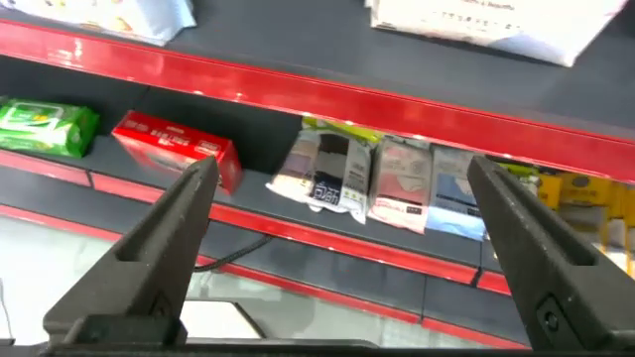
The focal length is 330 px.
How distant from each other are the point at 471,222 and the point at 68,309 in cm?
71.2

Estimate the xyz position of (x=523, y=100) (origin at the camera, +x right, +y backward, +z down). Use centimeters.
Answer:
(19.6, -30.5, -7.4)

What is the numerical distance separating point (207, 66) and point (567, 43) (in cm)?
34.9

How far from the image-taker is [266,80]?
327 millimetres

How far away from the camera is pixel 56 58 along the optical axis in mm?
356

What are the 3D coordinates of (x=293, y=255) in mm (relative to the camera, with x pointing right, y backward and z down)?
(-78, -1081, 258)

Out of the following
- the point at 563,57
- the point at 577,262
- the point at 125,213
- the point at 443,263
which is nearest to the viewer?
the point at 577,262

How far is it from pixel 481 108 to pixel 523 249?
255mm

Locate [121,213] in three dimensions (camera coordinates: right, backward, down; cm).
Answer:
(-60.2, -99.3, 11.0)

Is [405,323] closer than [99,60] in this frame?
No

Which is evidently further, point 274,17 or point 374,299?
point 374,299

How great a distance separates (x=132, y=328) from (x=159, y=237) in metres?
0.028

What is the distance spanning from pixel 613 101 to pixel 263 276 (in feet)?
3.220

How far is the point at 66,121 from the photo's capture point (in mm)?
705

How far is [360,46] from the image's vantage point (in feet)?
1.113

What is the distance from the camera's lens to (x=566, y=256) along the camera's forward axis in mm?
83

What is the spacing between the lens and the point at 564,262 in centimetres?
7.7

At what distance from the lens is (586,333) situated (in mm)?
67

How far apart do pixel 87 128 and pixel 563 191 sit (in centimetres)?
102.6

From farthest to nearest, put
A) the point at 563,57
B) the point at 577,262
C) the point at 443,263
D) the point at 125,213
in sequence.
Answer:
1. the point at 125,213
2. the point at 443,263
3. the point at 563,57
4. the point at 577,262

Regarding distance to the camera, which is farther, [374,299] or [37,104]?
[374,299]

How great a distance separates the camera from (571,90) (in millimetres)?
310

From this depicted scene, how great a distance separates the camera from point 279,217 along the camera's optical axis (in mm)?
696
